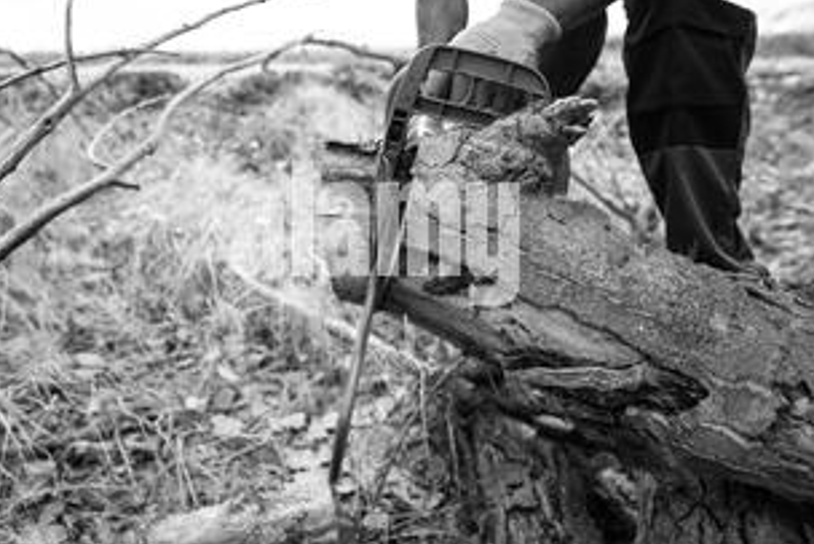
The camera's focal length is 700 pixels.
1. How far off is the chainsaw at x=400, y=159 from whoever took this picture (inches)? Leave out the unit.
37.6
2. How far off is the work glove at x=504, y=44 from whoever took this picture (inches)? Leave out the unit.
39.6
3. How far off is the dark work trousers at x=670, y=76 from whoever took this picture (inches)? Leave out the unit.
42.6
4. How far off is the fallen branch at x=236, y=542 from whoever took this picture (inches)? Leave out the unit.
39.6
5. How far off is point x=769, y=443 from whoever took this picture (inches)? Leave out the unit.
31.2
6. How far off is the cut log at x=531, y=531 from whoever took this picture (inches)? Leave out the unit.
37.9
